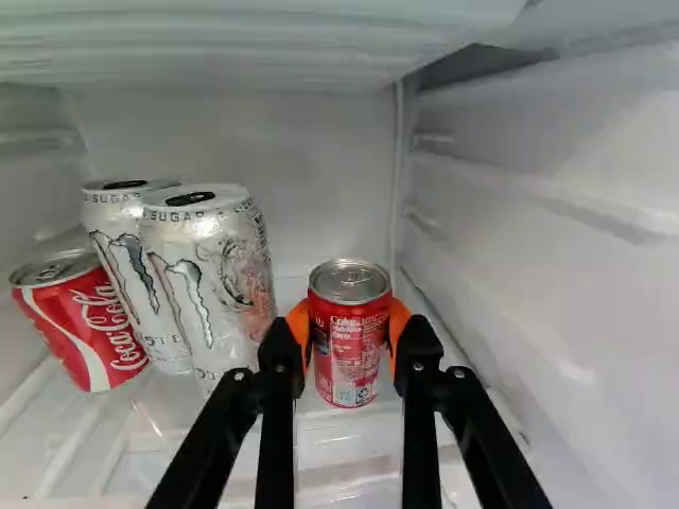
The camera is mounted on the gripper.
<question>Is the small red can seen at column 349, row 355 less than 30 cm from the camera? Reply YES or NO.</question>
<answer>YES</answer>
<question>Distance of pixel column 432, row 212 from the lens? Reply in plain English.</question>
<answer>The depth is 27.7 cm.</answer>
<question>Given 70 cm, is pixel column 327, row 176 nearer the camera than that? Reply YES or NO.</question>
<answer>YES</answer>
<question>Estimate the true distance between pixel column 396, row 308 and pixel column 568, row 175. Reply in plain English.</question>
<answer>~12.3 cm</answer>
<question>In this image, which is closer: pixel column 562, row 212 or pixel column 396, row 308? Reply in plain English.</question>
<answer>Pixel column 562, row 212 is nearer.</answer>
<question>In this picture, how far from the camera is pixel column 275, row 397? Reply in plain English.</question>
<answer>11.3 cm or so.</answer>
